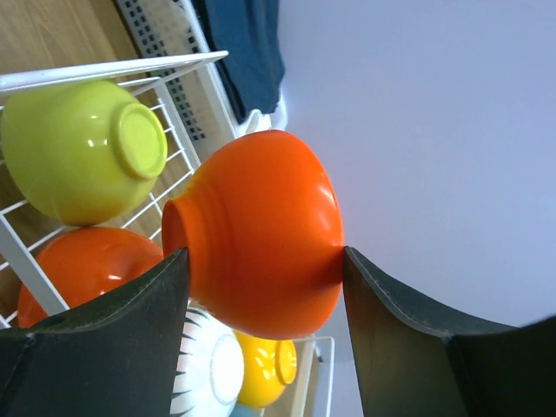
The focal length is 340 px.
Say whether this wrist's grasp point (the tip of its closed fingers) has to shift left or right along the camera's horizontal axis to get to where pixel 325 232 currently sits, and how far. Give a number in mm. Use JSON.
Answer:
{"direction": "right", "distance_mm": 24}

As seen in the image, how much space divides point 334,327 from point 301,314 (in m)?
0.76

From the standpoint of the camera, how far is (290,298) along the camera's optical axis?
14.1 cm

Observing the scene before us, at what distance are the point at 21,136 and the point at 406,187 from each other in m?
0.60

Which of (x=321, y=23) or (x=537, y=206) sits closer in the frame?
(x=321, y=23)

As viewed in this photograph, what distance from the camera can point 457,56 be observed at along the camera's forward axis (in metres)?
0.54

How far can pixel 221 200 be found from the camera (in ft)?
0.47

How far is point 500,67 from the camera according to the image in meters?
0.54

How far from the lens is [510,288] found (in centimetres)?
70.5

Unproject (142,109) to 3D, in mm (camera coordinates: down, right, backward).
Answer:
(-71, -97, -238)

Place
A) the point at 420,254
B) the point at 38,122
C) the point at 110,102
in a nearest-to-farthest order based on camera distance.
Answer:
the point at 38,122
the point at 110,102
the point at 420,254

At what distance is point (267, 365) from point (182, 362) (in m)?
0.14

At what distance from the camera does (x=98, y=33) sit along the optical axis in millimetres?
369

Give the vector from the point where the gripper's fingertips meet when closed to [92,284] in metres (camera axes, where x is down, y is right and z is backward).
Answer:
(0.025, -0.107, -0.054)

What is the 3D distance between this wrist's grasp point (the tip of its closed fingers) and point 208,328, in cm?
17.6

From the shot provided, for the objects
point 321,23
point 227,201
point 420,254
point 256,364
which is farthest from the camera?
point 420,254

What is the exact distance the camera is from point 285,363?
1.290ft

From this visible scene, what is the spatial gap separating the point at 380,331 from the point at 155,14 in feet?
1.37

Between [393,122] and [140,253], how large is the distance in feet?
1.68

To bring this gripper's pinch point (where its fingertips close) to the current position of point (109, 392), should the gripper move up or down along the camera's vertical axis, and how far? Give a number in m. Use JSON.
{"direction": "down", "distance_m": 0.021}

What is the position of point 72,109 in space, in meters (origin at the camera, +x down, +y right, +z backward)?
(-0.061, -0.126, -0.204)

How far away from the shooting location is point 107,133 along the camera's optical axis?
0.21m

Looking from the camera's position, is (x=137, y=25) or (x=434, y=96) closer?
(x=137, y=25)

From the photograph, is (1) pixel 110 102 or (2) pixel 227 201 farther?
(1) pixel 110 102

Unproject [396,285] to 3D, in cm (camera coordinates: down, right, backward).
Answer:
(2.2, 3.3, -9.8)

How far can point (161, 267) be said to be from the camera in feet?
0.39

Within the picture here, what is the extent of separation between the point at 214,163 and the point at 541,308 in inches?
32.95
